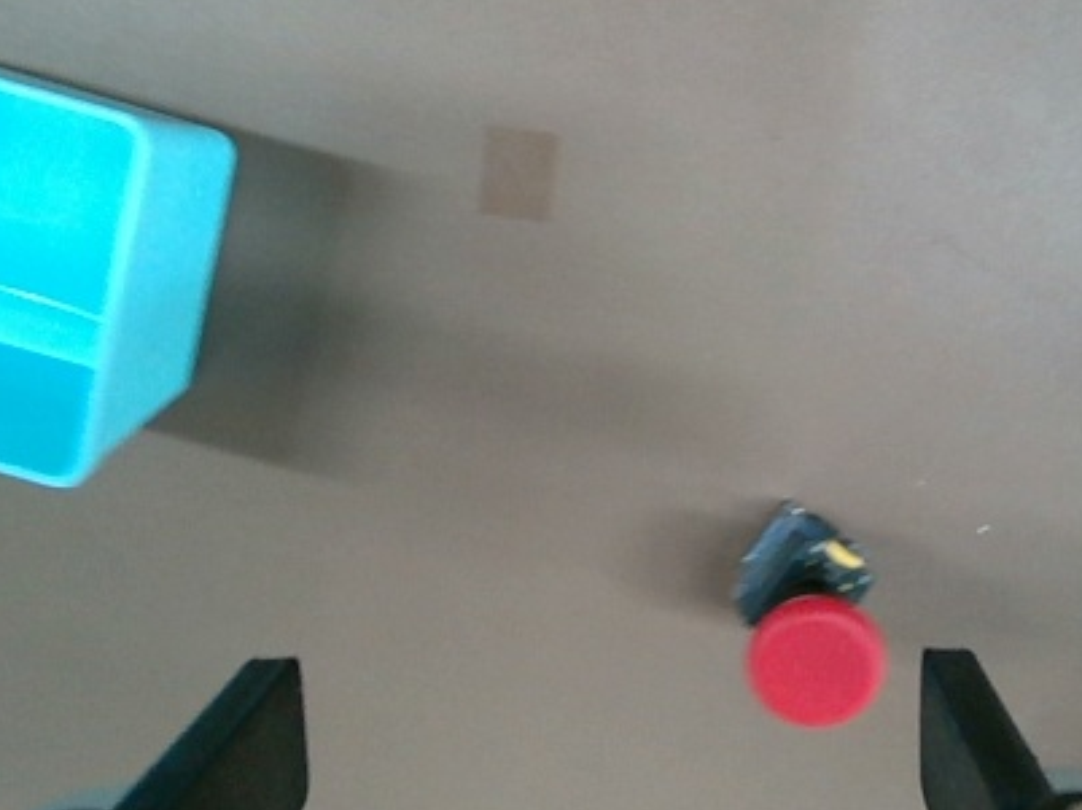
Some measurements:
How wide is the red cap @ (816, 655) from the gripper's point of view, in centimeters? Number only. 4
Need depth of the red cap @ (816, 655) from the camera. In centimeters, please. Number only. 29
